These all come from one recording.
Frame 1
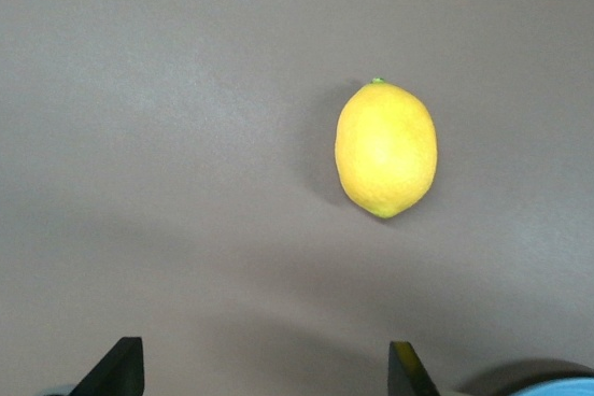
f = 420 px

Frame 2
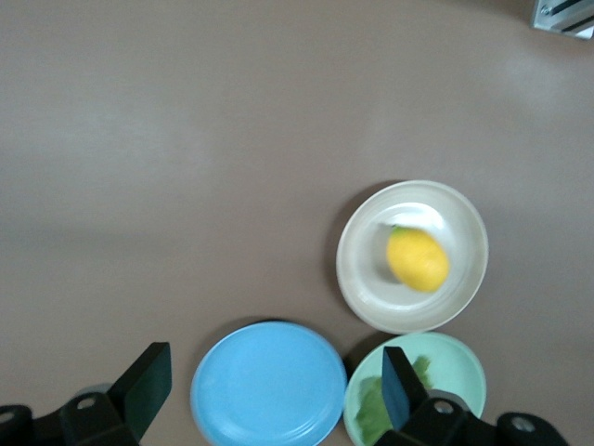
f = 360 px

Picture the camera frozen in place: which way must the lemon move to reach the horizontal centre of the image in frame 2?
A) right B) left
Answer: B
